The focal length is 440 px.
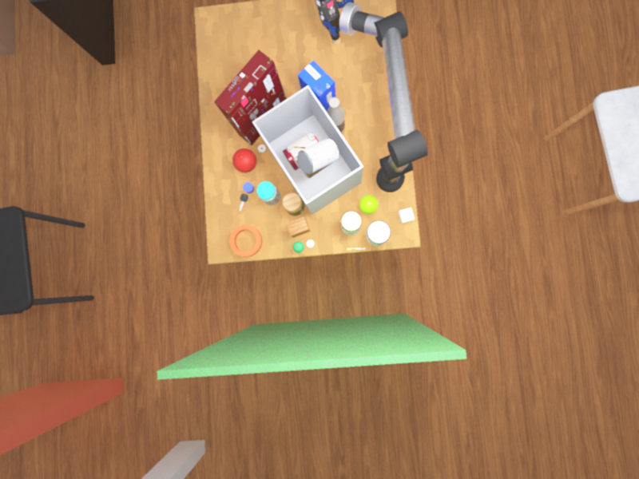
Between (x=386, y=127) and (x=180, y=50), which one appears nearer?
(x=386, y=127)

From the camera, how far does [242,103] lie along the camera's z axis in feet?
4.117

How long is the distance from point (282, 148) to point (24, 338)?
176.3 centimetres

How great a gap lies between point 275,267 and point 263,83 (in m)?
1.085

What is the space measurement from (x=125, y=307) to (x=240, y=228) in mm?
1095

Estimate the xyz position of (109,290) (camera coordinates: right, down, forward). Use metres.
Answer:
(-1.072, 0.259, 2.226)

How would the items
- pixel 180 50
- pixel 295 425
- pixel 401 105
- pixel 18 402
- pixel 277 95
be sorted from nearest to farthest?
pixel 401 105 < pixel 277 95 < pixel 18 402 < pixel 295 425 < pixel 180 50

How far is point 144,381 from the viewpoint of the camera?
2.172 meters

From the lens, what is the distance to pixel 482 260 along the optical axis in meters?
2.119

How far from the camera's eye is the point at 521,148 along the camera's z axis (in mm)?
2156

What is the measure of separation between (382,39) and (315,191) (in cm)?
51.9

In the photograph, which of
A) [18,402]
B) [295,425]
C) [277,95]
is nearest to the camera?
[277,95]

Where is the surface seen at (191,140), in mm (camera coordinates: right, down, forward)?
(-669, -519, 2270)

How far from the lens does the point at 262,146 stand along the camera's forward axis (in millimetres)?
1514

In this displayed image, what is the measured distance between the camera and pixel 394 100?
1.129 m

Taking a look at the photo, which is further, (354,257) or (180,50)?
(180,50)

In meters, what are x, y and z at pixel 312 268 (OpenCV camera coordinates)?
(-0.034, 0.145, 2.169)

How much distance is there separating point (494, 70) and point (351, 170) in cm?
121.9

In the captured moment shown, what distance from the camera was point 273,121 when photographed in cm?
138.0

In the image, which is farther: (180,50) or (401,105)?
(180,50)

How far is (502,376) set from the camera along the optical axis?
81.30 inches

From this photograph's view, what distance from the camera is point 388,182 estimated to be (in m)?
1.421

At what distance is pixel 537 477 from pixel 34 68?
3.282 meters
